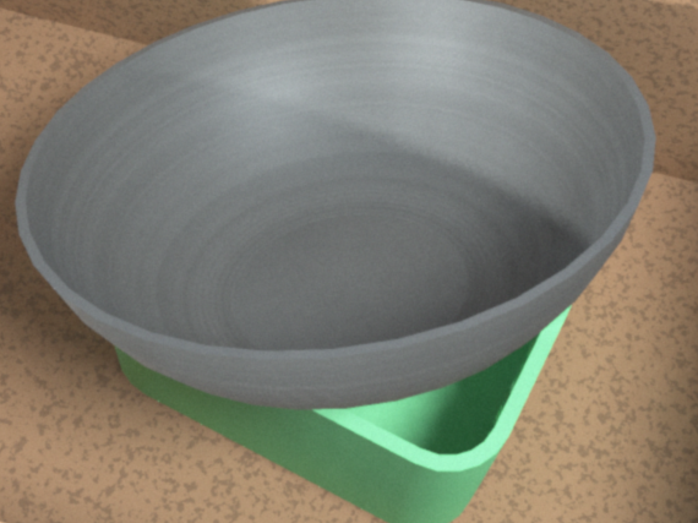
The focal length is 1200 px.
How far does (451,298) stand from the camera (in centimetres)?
38.5

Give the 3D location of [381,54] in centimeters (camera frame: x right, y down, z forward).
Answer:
(1.2, -7.4, 43.3)

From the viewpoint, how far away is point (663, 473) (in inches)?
18.40

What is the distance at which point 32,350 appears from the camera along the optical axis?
1.553 feet

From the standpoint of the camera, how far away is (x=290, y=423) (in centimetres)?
40.4

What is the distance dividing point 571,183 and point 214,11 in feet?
0.632

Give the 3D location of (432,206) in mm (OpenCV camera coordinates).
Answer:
(29, -19, 420)

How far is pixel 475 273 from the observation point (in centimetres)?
39.2

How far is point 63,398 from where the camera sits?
1.527 feet

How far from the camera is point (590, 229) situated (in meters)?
0.361

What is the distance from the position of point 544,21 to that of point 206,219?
13.2 centimetres

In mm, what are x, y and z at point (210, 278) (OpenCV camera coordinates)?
(-47, 6, 402)

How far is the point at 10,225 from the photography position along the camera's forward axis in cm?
49.7

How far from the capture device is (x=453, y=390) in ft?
1.541
